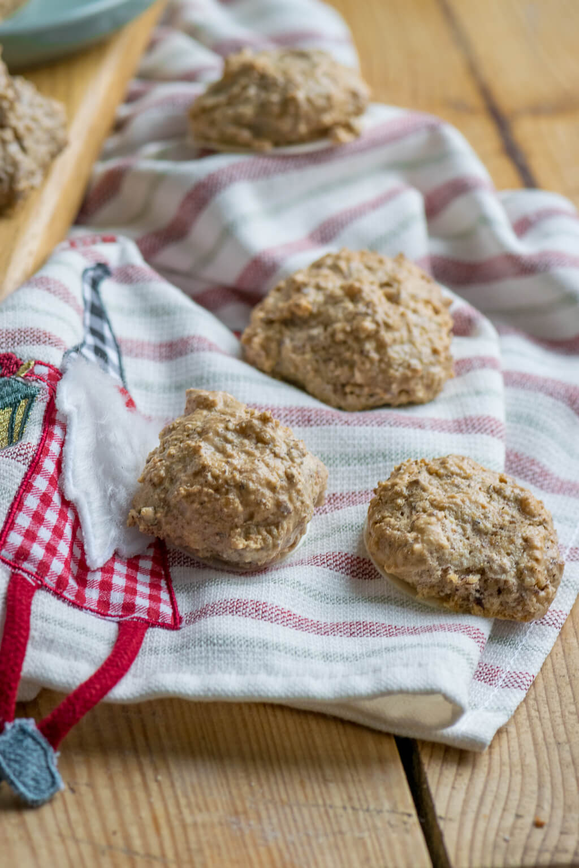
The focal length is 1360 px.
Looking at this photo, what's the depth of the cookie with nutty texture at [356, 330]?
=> Roughly 351 mm.
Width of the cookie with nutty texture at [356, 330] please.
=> Roughly 53 mm.
